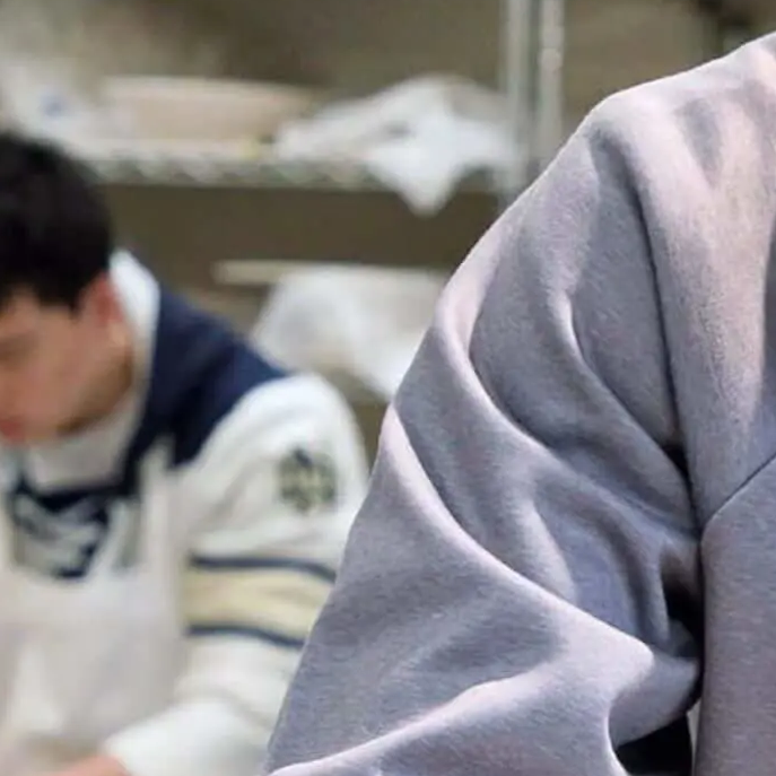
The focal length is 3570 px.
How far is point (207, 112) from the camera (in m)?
4.344
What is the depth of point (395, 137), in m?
4.258
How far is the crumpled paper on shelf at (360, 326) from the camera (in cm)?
425.8
